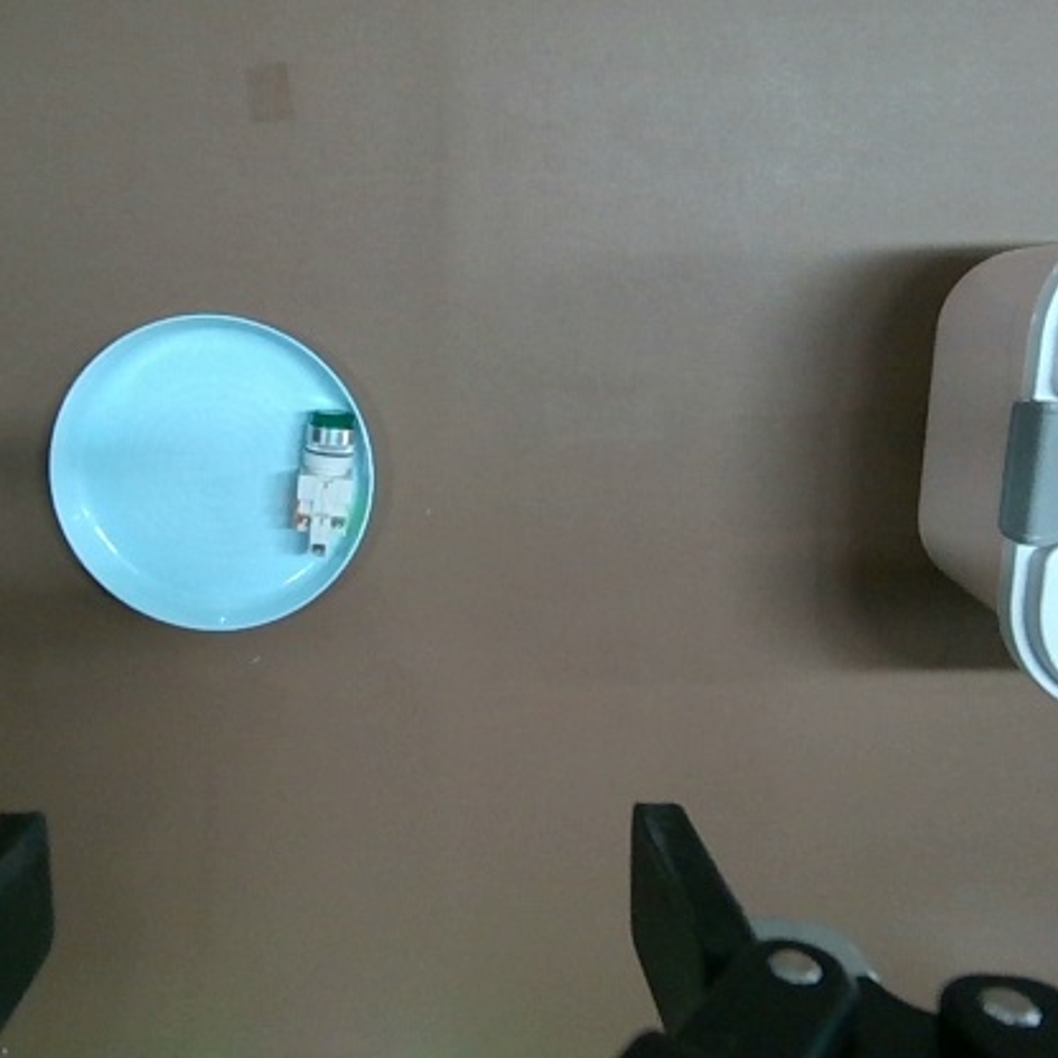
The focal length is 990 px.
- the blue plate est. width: 18.5 cm
